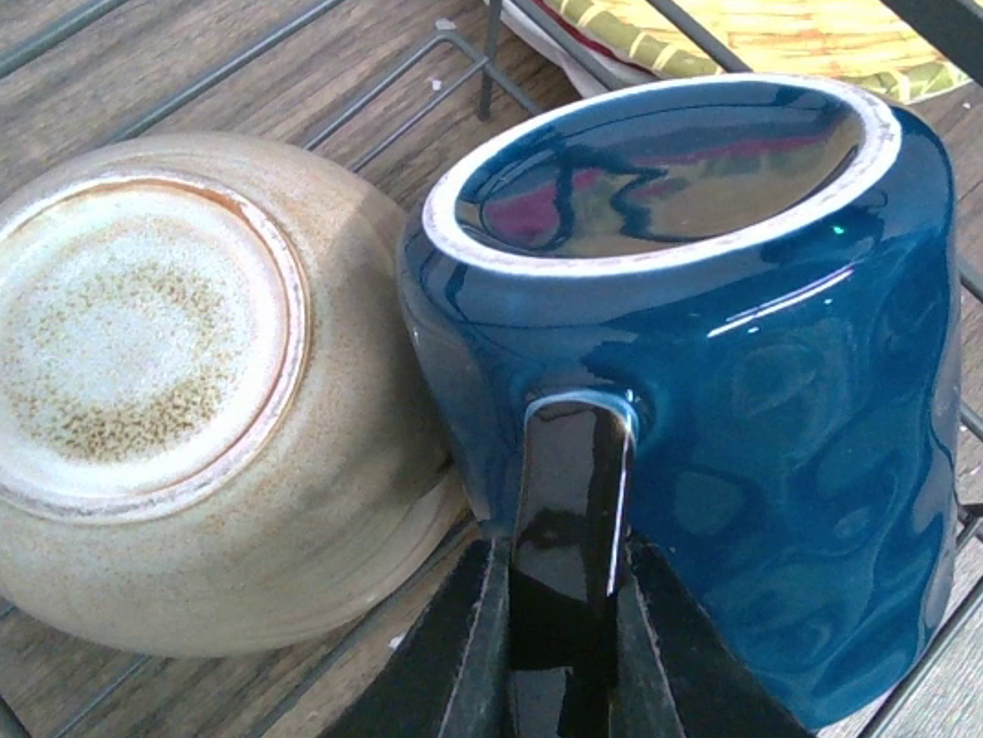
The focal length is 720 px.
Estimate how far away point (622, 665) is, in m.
0.062
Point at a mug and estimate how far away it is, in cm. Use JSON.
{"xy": [706, 259], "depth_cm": 8.4}
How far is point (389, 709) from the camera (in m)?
0.053
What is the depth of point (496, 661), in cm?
6.3
